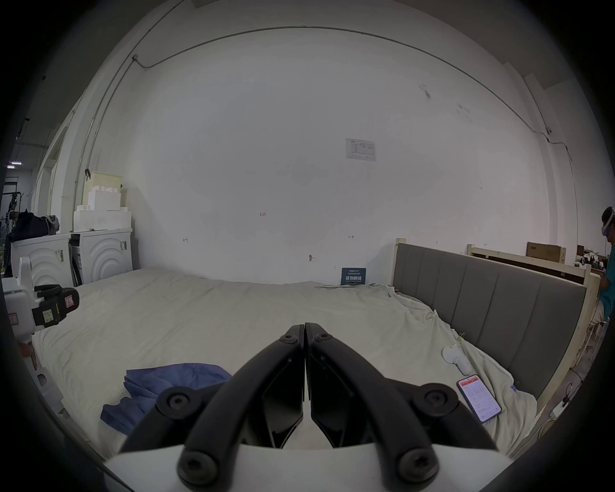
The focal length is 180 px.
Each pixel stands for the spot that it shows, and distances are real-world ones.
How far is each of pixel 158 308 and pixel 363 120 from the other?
1734mm

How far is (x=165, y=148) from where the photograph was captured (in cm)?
113.2

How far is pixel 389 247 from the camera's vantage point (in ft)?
4.04

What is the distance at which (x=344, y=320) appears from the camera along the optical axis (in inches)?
27.32

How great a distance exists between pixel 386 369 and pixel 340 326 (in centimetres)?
26.7

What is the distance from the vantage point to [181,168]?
116.0 cm

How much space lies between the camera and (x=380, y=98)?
1099mm

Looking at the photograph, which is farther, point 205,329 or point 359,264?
point 359,264

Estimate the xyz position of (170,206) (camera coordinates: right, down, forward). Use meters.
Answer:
(-1.119, -0.330, 1.191)

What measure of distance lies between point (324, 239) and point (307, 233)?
0.12 meters

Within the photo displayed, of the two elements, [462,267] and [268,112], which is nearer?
[462,267]

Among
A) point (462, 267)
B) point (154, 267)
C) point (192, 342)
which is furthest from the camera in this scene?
point (154, 267)

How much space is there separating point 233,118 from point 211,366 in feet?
5.11

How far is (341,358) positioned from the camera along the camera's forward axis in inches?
2.65

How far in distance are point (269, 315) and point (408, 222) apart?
1135 mm

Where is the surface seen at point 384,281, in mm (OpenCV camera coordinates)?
(567, 255, 1253)

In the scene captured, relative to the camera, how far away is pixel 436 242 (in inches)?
48.30

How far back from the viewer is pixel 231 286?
1050 mm

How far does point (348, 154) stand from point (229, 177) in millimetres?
865

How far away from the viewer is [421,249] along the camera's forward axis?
842 millimetres

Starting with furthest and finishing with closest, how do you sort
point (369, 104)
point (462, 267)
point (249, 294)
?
1. point (369, 104)
2. point (249, 294)
3. point (462, 267)

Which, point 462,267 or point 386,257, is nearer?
point 462,267

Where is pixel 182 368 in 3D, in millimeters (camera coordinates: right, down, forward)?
(-333, 322, 335)
